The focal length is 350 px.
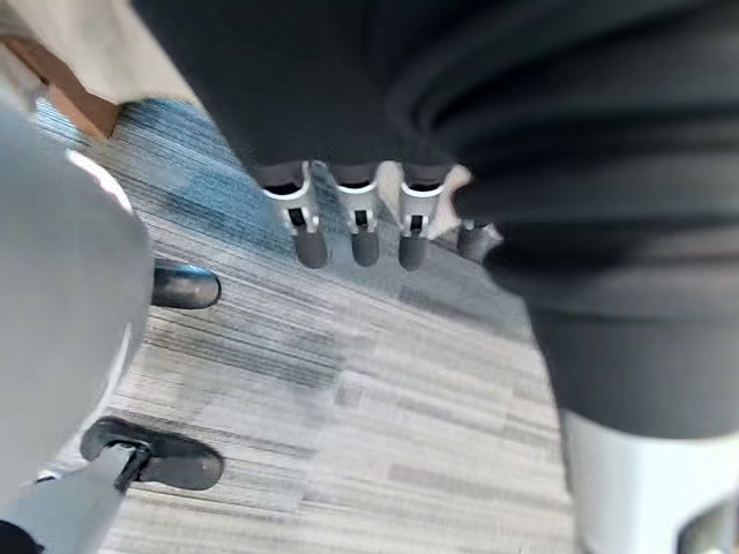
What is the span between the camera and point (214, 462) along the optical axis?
1.683ft

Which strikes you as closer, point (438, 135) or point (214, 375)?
point (438, 135)

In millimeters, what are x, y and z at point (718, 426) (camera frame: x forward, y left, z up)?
(59, -58, -24)

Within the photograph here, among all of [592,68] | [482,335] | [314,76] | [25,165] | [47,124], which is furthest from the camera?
[482,335]

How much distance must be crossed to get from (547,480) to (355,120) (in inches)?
31.89

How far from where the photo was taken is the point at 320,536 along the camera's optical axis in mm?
565

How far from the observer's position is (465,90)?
2.28 inches

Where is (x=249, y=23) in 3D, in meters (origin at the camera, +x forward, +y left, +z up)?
(0.058, 0.021, 0.043)

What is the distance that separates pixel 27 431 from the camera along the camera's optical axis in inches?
5.64

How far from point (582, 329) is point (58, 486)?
1.494 ft

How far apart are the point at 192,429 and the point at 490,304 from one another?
1.732ft

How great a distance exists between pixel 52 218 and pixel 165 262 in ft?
1.30

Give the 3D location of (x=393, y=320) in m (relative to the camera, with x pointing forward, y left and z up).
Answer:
(0.595, -0.024, -0.056)

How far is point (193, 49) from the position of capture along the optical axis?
0.06 metres

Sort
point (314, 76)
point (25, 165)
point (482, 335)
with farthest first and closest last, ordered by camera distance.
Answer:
point (482, 335) > point (25, 165) > point (314, 76)

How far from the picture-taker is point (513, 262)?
7.1cm

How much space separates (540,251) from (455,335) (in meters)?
0.58

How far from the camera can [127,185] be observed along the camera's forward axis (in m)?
0.49

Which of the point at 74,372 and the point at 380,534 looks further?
the point at 380,534

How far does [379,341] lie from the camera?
1.933 ft

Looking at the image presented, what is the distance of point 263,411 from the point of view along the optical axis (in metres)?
0.54

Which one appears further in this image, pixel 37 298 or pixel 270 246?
pixel 270 246

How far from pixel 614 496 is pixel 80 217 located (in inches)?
8.76
